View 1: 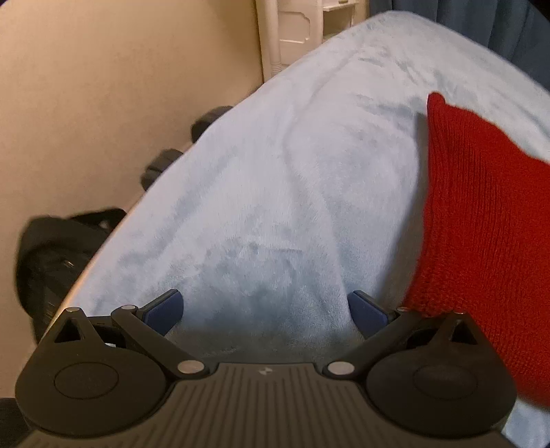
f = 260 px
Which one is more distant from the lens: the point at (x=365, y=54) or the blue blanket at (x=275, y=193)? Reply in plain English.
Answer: The point at (x=365, y=54) is deeper.
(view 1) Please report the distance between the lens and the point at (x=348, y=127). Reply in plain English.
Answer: Close to 9.2 in.
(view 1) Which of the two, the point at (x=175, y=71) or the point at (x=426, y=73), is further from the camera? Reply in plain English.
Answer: The more distant is the point at (x=175, y=71).
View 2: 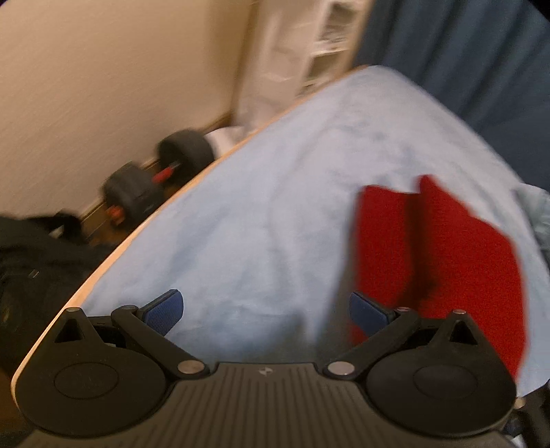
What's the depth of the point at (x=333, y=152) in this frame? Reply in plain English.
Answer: The camera is 14.5 in from the point at (x=333, y=152).
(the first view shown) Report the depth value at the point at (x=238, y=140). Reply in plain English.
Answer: That's 9.1 in.
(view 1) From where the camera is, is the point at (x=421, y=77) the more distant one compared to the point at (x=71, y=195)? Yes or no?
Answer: no
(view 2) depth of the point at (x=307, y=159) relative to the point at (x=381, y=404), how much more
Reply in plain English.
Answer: It's 11.7 in deeper.
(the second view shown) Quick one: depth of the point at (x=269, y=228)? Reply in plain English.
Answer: Maybe 10.1 in.
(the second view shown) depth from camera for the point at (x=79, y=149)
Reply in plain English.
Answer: Approximately 19.2 in.
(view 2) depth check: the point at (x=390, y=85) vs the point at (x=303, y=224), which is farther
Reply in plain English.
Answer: My answer is the point at (x=390, y=85).
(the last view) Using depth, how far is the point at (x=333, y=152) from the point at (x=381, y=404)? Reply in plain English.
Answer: Estimated: 14.5 in.
